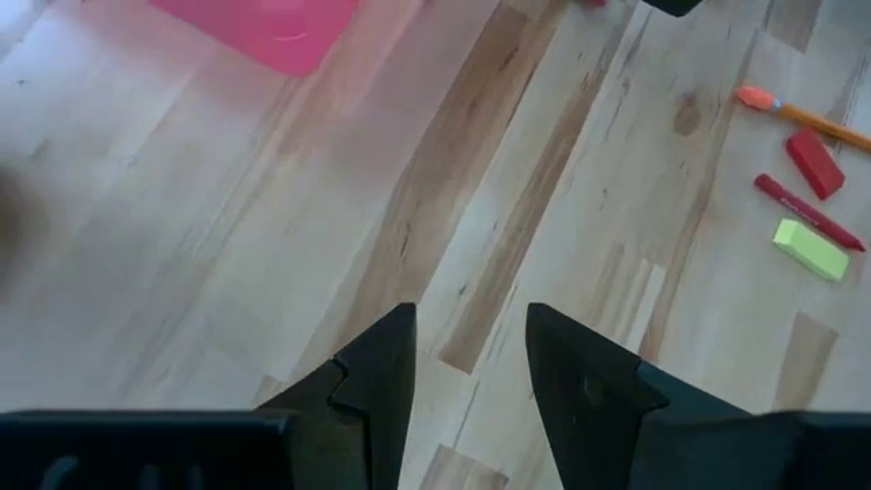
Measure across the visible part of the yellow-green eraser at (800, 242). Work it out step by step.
Actual size ~ 5.5 cm
Edges: (777, 227), (844, 271)
Apparent size = sqrt((844 - 777)**2 + (271 - 227)**2) = 80 px
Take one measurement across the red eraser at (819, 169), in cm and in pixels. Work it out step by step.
Actual size ~ 4.8 cm
Edges: (795, 134), (834, 191)
Apparent size = sqrt((834 - 795)**2 + (191 - 134)**2) = 69 px
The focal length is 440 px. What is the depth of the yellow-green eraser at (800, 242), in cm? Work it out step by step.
Distance = focal length * actual size / apparent size = 440 * 5.5 / 80 = 30.2 cm
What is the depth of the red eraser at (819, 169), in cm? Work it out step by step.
Distance = focal length * actual size / apparent size = 440 * 4.8 / 69 = 30.6 cm
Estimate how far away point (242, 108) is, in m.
0.258
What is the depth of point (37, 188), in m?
0.233
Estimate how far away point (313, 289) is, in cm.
24.7
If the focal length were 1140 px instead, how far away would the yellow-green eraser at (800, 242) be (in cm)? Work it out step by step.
Distance = focal length * actual size / apparent size = 1140 * 5.5 / 80 = 78.4 cm
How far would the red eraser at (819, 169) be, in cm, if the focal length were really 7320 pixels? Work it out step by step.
Distance = focal length * actual size / apparent size = 7320 * 4.8 / 69 = 509.2 cm
